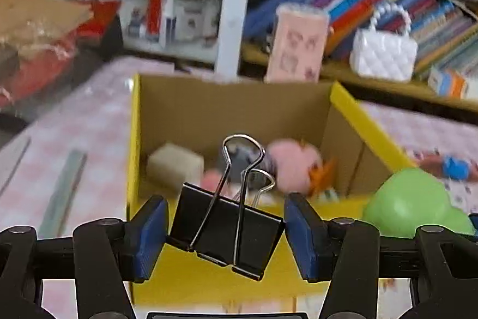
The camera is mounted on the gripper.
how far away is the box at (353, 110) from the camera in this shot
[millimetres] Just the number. 430
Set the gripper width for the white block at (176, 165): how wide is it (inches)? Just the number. 2.4
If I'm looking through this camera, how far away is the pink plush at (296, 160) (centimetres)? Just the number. 44.8
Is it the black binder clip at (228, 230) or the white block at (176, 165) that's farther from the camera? white block
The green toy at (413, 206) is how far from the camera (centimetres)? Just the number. 19.2
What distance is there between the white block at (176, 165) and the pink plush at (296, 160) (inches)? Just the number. 5.2
